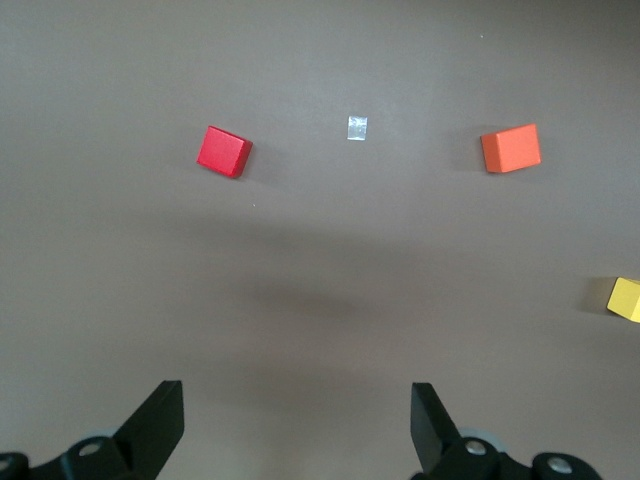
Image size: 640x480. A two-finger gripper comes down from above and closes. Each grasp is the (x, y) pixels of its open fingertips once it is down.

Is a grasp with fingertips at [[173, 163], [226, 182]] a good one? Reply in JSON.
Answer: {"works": false, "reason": "slips"}

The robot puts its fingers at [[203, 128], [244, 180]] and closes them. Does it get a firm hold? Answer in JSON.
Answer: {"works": true}

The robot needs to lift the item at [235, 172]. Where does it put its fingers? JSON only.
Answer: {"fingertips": [[200, 141], [252, 163]]}

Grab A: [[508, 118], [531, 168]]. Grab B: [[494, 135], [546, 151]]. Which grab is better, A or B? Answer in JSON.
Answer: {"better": "A", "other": "finger_hits_object"}

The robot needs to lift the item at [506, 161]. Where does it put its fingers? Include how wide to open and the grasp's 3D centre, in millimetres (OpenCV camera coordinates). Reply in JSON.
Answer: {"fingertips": [[484, 125], [523, 174]], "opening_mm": 83, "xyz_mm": [234, -121, 497]}

